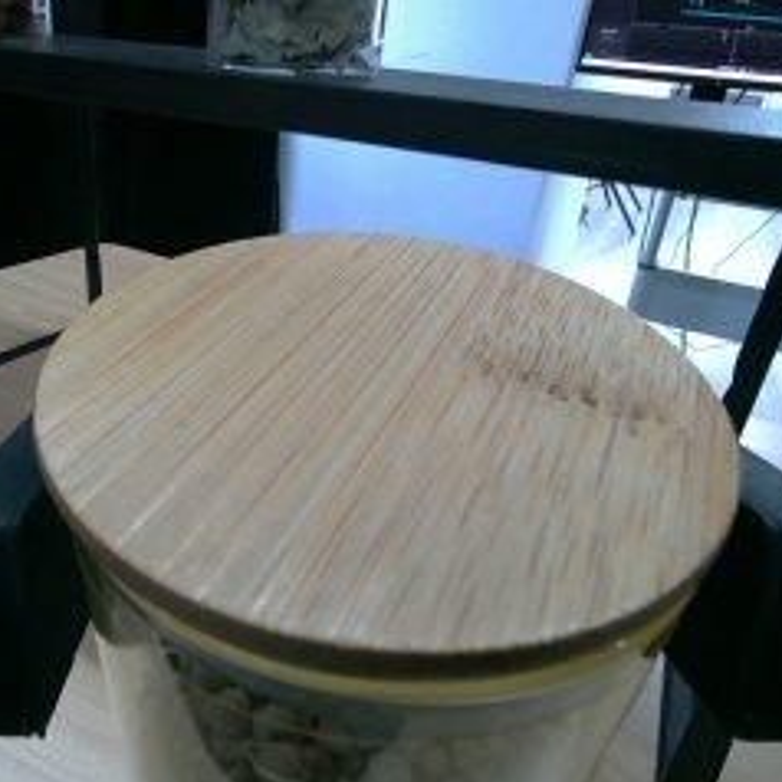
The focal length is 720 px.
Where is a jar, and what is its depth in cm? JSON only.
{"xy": [271, 34], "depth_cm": 23.7}
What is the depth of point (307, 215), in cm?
205.2
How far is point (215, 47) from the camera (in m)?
0.25
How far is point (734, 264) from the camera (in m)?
2.09
